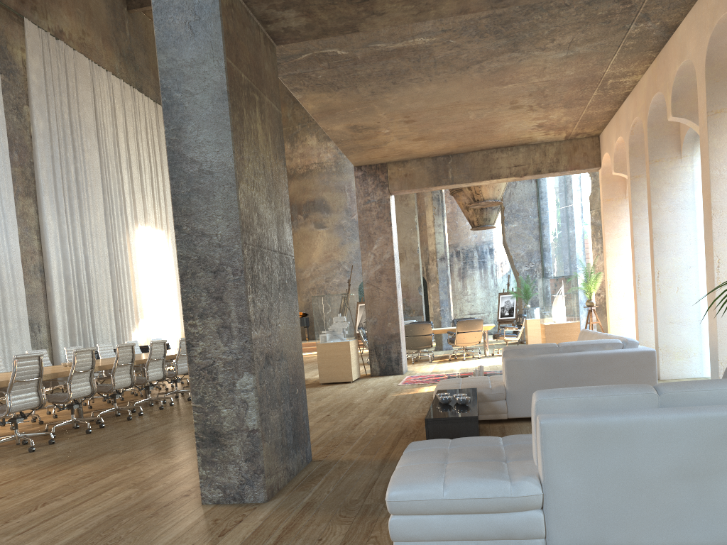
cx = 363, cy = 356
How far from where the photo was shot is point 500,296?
20.4 m

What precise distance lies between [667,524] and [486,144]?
906 cm

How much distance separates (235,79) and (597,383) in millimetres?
4023

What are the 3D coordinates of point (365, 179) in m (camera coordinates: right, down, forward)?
(0.03, -3.22, 11.34)

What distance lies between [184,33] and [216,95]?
1.41 ft

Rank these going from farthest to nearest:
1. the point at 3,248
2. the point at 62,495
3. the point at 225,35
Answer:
the point at 3,248, the point at 62,495, the point at 225,35

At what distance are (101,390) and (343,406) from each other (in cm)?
323

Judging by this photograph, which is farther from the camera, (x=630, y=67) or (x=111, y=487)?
(x=630, y=67)

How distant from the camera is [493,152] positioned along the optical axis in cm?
1090

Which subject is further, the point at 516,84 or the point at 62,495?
the point at 516,84

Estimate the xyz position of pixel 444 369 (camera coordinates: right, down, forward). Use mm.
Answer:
(1534, 239, 11876)

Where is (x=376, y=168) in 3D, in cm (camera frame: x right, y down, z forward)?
(24, -341, 1129)

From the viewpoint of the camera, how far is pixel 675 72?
6.66 m

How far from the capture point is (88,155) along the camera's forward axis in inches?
653

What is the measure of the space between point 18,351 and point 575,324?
1155 centimetres

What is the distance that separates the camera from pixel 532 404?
284 centimetres

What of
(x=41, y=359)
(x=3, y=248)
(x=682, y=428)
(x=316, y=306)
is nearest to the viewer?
(x=682, y=428)

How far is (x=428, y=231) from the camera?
1734cm

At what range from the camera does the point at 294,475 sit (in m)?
4.56

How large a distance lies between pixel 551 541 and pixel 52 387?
887 centimetres

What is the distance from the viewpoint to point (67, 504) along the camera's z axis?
4.29m

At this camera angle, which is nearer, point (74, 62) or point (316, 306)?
point (74, 62)

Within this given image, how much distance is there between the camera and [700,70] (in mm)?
5976
